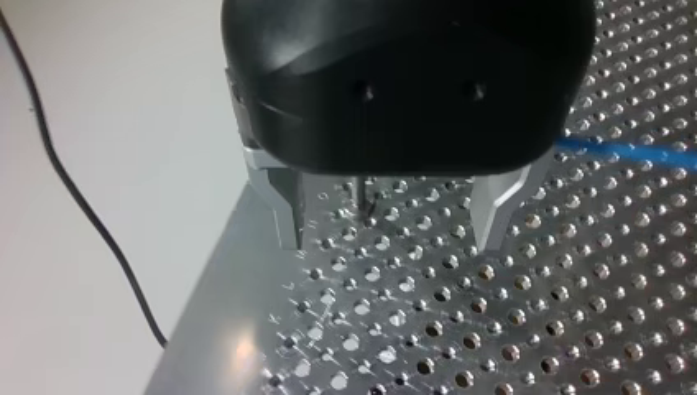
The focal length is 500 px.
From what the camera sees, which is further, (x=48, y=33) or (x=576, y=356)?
(x=48, y=33)

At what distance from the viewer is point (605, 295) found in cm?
27.3

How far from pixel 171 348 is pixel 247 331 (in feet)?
0.13

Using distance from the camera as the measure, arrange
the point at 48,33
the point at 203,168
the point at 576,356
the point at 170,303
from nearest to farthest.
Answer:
the point at 576,356 → the point at 170,303 → the point at 203,168 → the point at 48,33

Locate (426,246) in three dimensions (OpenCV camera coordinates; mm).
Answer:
(42, 19, 287)

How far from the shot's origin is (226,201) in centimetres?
30.8

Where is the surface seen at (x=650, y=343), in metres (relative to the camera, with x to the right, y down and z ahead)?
(0.154, 0.068, 0.260)

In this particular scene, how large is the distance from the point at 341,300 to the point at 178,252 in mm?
101

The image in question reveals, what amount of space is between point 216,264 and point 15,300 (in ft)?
0.38

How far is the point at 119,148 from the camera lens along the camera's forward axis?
33.2cm

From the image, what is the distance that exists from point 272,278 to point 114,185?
0.12 metres

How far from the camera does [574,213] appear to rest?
0.968 ft

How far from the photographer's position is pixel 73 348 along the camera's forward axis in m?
0.27

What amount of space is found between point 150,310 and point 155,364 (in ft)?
0.10

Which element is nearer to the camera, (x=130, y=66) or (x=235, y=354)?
(x=235, y=354)

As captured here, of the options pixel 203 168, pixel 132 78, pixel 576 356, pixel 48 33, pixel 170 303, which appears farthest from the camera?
pixel 48 33

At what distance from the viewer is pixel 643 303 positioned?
270 millimetres

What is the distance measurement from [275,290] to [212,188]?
8.2 cm

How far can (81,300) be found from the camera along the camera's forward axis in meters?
0.28

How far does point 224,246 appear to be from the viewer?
29.0 centimetres

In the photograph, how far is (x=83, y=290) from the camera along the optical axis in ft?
0.94

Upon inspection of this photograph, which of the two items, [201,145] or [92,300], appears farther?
[201,145]

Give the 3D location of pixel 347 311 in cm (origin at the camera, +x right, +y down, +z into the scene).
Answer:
(-0.4, 5.4, 27.1)
